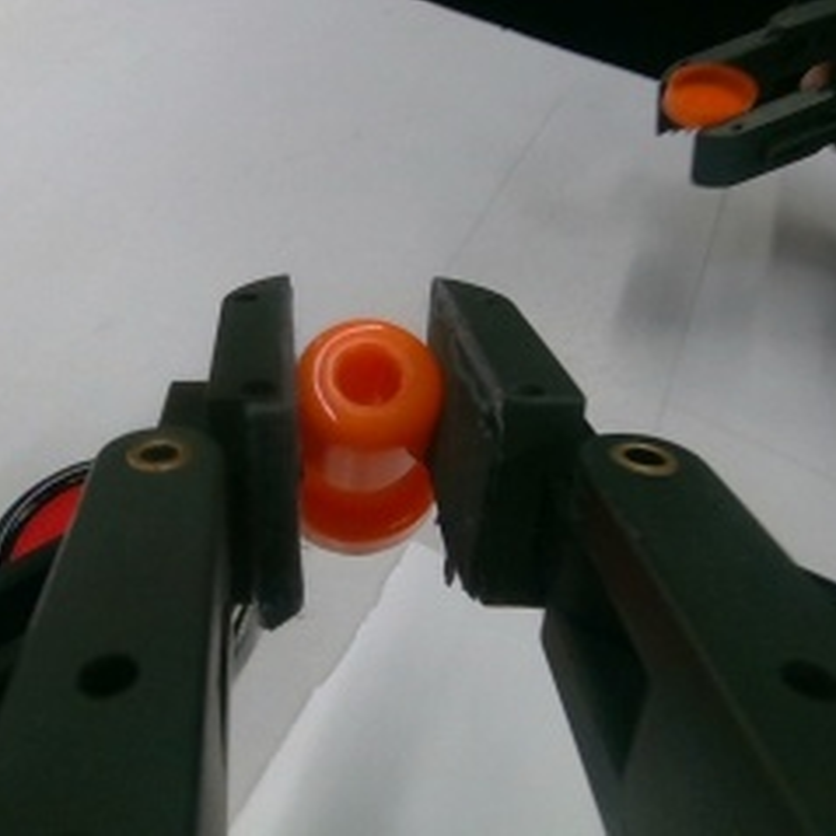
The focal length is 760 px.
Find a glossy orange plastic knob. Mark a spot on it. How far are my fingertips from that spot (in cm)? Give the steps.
Where the fingertips would meet: at (341, 383), depth ≈ 10.8 cm
Glossy orange plastic knob: at (365, 369), depth ≈ 10.3 cm
Ahead = object depth - fingertip depth = 10.3 - 10.8 = -0.5 cm
Right of the fingertips ≈ 0.3 cm
Down from the fingertips ≈ -0.2 cm
Distance = √(ahead² + right² + down²) = √((-0.5)² + 0.3² + (-0.2)²) = 0.6 cm
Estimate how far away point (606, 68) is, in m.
0.43
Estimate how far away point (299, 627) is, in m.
0.20
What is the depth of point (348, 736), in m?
0.18
